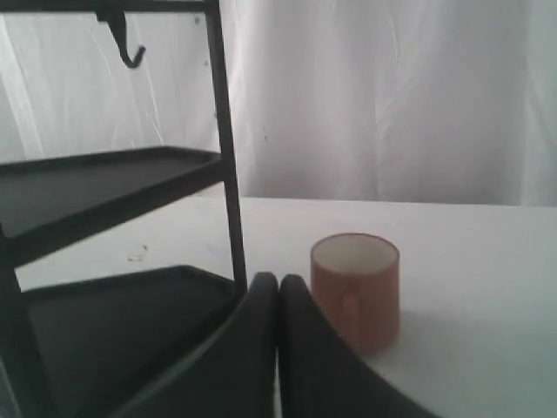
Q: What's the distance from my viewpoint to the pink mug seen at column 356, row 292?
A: Its depth is about 36.6 cm.
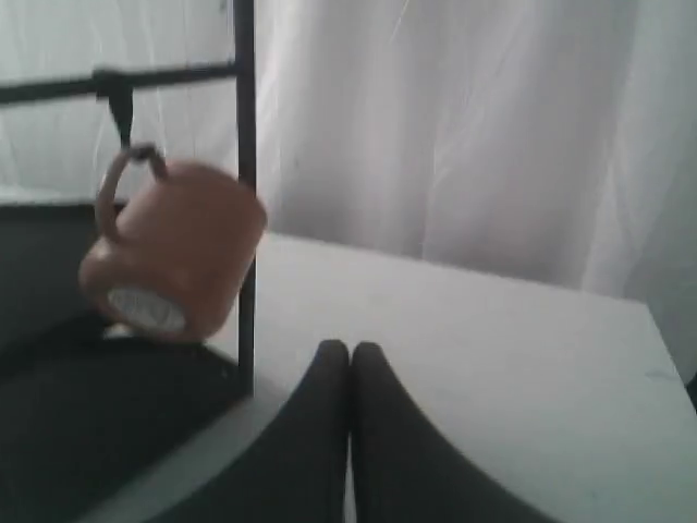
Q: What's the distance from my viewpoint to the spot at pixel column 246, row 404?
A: Its depth is about 51.0 cm.
